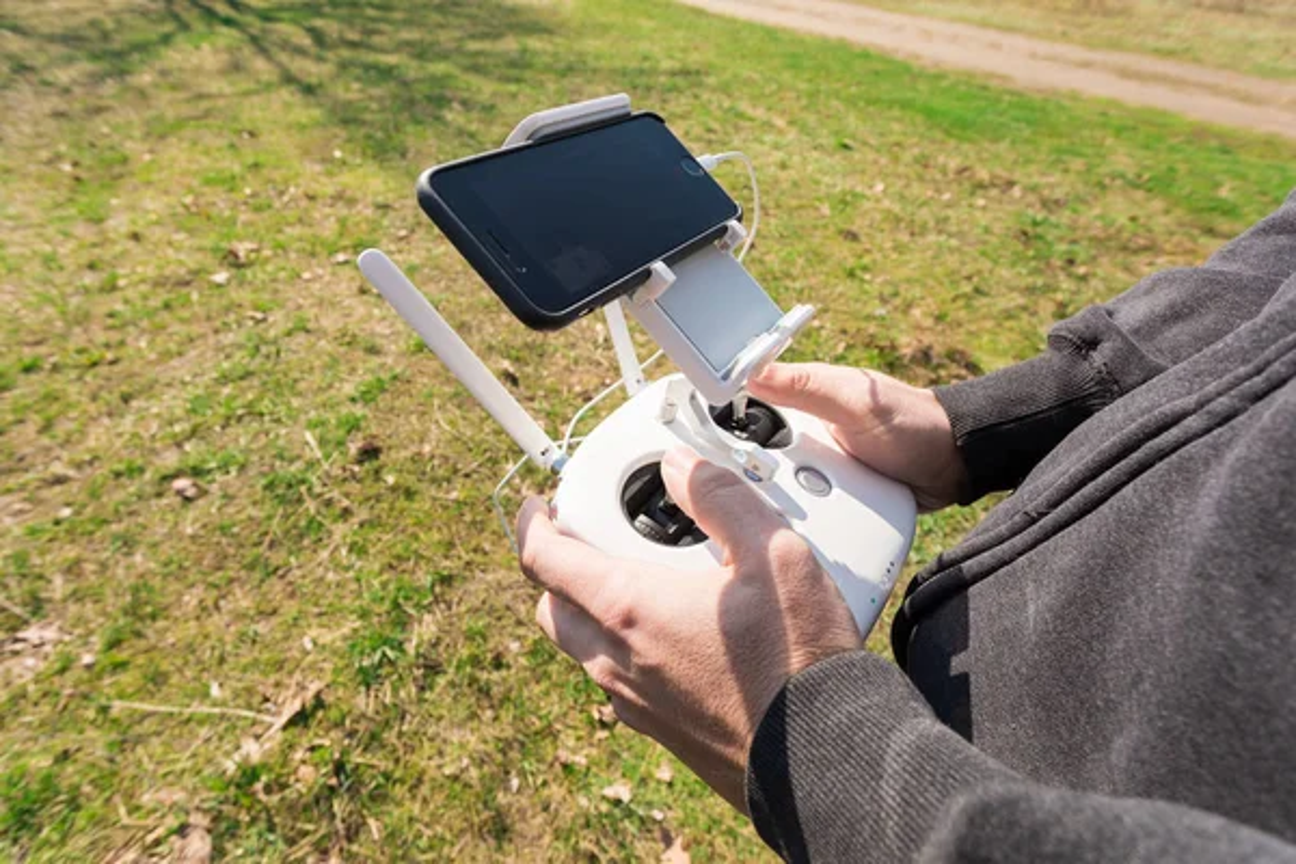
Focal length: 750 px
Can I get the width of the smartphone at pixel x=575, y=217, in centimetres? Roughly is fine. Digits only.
8

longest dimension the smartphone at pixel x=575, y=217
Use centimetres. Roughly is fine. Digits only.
13

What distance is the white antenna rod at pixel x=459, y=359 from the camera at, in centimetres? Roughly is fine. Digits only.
37

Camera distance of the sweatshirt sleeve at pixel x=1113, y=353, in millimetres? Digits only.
409

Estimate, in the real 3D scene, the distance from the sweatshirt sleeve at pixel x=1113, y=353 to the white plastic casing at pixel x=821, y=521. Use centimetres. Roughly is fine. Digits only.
19

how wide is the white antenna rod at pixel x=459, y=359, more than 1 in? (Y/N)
N

